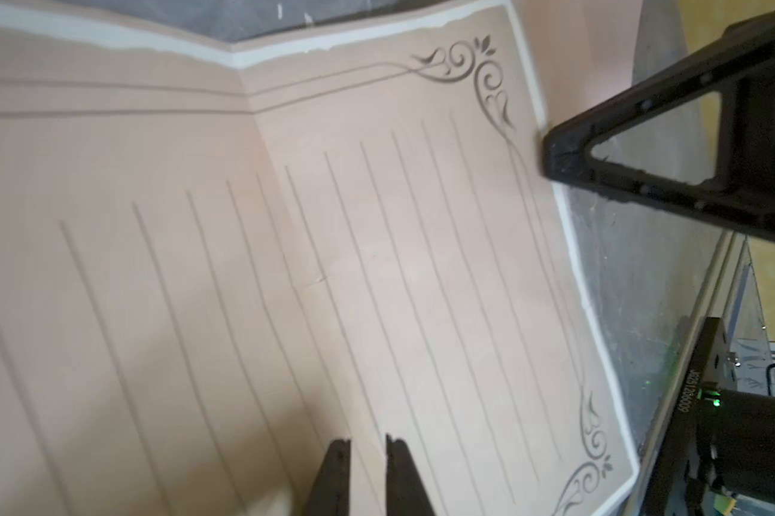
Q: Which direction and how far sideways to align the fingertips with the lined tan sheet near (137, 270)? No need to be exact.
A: 5 centimetres left to line up with the lined tan sheet near (137, 270).
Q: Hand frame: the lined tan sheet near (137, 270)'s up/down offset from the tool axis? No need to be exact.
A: Shift 4 centimetres up to line up.
